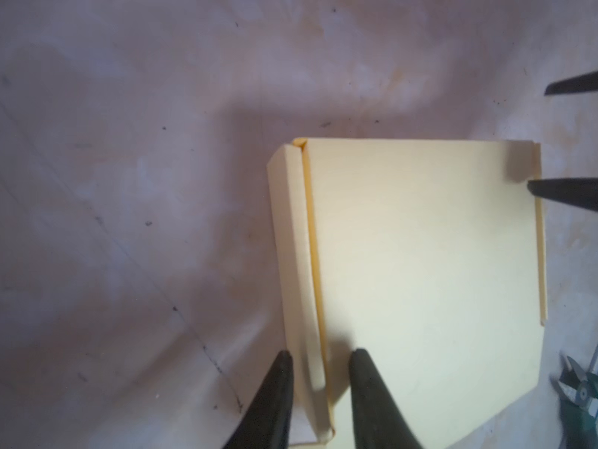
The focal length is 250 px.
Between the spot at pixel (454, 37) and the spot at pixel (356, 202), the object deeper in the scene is the spot at pixel (454, 37).
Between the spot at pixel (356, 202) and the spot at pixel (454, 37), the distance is sixteen centimetres.
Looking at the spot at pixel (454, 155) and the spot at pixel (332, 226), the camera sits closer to the spot at pixel (332, 226).
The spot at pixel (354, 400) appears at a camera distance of nine centimetres.
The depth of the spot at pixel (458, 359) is twelve centimetres.
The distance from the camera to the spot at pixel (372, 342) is ten centimetres.
